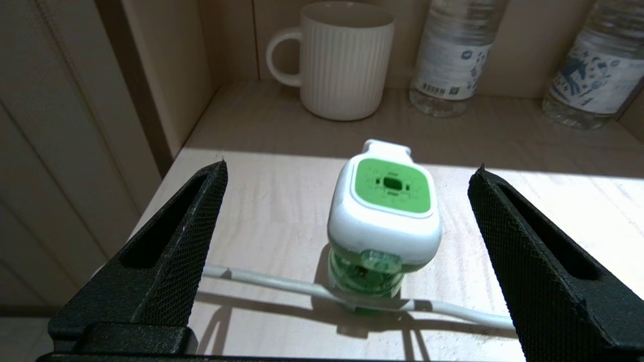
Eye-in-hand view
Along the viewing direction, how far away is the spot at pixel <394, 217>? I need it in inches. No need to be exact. 5 inches
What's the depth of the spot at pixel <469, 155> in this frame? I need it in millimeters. 308 millimeters
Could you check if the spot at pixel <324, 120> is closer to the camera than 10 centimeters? No
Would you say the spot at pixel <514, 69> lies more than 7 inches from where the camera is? Yes
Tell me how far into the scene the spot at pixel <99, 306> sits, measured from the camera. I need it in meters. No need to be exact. 0.06 meters
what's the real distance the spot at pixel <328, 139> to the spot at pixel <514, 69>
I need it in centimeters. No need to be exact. 24 centimeters
